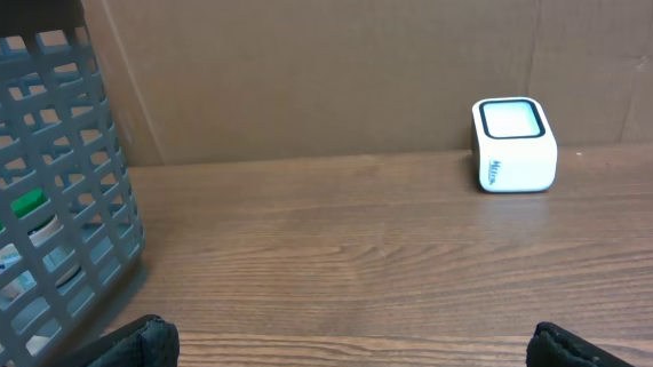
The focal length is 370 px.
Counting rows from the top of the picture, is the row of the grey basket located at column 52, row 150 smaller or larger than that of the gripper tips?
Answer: Smaller.
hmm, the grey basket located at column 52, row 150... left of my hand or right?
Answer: Left.
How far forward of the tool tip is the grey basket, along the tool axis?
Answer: 187 mm.
